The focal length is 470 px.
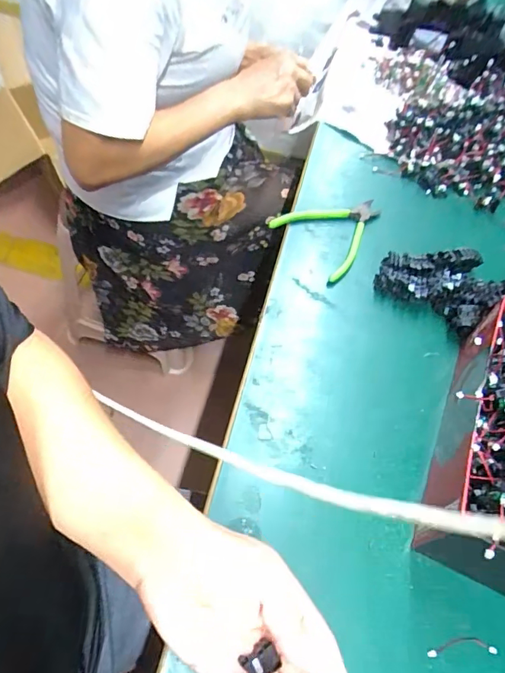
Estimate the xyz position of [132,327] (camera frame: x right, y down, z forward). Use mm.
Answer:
(-282, -20, 1111)

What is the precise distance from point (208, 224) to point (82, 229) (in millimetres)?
263

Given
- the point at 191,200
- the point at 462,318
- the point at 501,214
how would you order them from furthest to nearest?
1. the point at 191,200
2. the point at 501,214
3. the point at 462,318

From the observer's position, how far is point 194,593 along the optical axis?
11.66 inches

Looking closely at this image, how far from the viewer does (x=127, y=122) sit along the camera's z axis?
0.570 metres

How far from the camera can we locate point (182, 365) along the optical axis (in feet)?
3.989

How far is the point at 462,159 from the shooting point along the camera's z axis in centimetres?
64.0

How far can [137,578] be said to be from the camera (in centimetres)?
30.8

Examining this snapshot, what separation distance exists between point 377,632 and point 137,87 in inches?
23.79

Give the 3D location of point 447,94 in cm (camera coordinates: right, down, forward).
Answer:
(29.5, -36.6, 71.5)

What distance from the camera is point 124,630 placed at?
500 mm

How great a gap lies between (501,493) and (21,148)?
1.414 m

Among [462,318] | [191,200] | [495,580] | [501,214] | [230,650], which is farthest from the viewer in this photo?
[191,200]

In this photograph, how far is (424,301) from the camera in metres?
0.520

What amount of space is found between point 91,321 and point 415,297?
851 mm

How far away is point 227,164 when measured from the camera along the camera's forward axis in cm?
80.4

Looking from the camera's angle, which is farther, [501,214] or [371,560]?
[501,214]

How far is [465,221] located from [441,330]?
19.5cm

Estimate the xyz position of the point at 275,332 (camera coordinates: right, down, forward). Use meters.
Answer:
(0.024, -0.004, 0.505)

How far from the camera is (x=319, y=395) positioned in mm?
473

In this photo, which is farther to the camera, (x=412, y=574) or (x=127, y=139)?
(x=127, y=139)

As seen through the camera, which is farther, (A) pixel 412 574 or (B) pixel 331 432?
(B) pixel 331 432

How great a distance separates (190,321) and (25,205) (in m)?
0.700
